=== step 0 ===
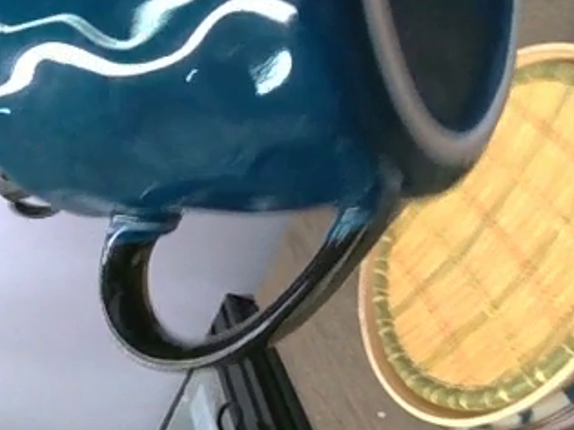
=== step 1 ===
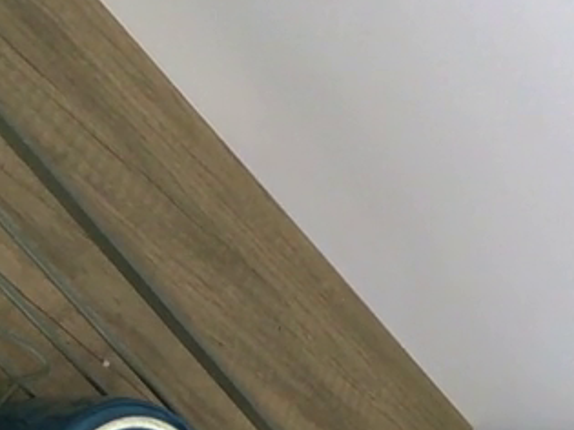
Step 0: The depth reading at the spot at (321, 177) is 11.4 centimeters.
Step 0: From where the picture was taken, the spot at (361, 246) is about 13.0 centimeters away.
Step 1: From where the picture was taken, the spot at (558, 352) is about 48.4 centimeters away.
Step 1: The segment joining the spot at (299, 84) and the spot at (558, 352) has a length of 24.7 centimeters.
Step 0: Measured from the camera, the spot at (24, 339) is 77.7 centimeters away.
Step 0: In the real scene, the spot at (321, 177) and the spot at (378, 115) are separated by 1.4 centimeters, point to point.
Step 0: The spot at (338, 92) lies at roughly 10.2 centimeters from the camera.
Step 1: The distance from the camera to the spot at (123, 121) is 40.9 centimeters.
